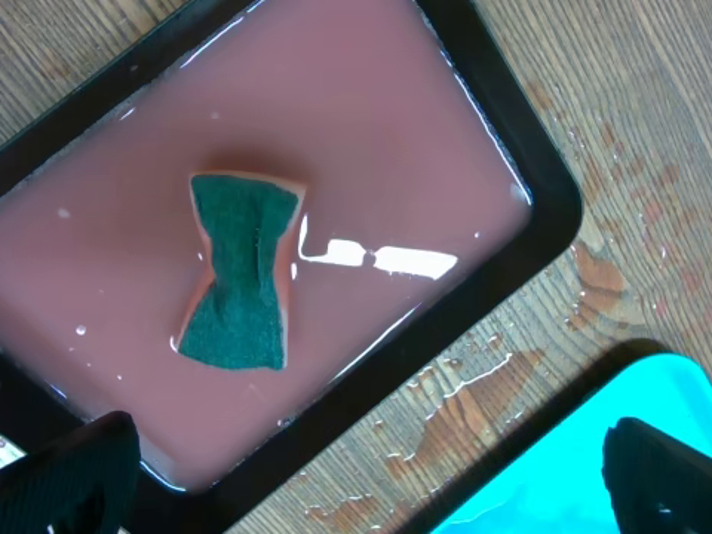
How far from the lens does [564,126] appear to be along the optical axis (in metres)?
0.27

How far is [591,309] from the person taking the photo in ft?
0.98

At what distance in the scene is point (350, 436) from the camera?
0.28 meters

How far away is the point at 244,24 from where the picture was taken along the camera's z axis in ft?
0.71

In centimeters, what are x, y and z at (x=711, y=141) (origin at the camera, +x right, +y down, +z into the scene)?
(22.1, -7.8, 28.9)

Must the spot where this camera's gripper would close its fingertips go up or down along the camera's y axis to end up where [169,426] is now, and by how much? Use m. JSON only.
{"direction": "down", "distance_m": 0.049}

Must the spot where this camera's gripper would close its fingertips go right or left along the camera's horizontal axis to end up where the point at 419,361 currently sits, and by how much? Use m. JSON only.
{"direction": "right", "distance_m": 0.029}

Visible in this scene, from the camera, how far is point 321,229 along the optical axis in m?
0.25

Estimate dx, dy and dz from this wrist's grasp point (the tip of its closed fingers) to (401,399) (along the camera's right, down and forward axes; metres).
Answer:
(0.025, 0.045, 0.190)

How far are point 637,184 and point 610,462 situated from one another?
0.800ft

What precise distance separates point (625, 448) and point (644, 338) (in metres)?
0.27

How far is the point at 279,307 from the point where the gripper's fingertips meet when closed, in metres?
0.14

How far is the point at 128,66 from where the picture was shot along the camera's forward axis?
0.627 feet

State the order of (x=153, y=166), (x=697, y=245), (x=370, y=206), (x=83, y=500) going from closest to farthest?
(x=83, y=500) < (x=153, y=166) < (x=370, y=206) < (x=697, y=245)

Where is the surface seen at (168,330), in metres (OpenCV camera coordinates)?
(-0.093, 0.031, 0.243)

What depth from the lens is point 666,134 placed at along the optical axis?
28.2 cm

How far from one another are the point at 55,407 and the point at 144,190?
0.373ft

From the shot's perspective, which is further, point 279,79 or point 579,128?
point 579,128

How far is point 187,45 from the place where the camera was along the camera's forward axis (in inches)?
8.29

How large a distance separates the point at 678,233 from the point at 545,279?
0.320 feet

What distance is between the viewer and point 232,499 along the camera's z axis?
252mm

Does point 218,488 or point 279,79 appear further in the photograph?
point 218,488

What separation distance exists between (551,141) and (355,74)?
0.322 ft

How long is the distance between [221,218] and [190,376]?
90 millimetres

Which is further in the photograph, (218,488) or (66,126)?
(218,488)

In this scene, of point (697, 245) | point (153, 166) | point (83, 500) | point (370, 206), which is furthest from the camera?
point (697, 245)

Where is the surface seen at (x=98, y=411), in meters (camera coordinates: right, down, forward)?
(-0.129, 0.073, 0.244)
